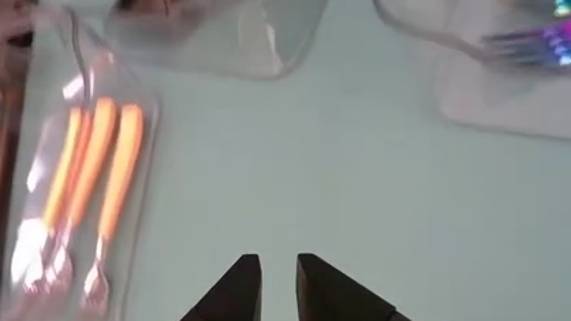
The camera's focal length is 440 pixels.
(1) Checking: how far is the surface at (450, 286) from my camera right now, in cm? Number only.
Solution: 24.6
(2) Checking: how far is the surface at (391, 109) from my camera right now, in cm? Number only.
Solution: 29.2
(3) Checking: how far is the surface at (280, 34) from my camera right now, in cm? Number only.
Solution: 34.4
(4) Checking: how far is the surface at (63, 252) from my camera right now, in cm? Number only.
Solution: 35.6
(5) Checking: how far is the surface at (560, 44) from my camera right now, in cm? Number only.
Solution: 26.5
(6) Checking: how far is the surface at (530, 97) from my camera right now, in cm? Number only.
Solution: 26.3
